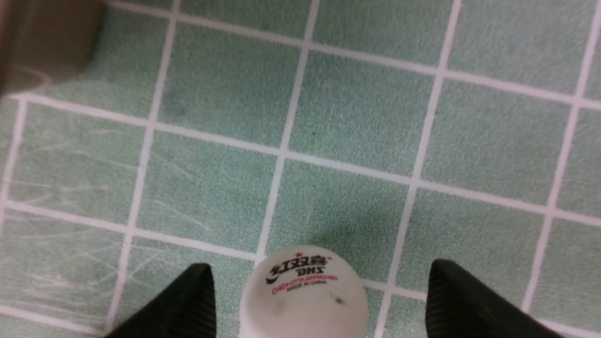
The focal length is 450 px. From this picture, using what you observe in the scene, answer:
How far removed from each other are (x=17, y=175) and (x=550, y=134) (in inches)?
7.55

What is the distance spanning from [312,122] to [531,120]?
77mm

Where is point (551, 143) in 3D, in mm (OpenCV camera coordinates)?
(88, -9, 159)

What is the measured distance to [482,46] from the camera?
0.523 feet

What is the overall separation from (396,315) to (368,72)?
0.290 ft

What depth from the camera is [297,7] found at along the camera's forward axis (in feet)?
0.530

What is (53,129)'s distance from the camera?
0.166m

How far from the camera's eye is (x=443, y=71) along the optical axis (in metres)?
0.160

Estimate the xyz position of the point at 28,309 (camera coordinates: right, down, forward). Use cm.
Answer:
(-10.1, 5.2, 16.8)

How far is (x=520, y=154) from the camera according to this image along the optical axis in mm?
160

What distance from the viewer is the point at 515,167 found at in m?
0.160

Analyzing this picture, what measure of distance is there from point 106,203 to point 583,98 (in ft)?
0.570

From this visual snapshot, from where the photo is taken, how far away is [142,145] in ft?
0.540

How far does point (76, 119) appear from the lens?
0.165m

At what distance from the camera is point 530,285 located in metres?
0.161

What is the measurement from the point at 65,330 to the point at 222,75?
110 mm

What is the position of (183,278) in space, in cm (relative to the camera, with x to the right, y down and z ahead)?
(-2.7, 2.5, 10.5)

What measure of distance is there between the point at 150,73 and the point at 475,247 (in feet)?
0.432
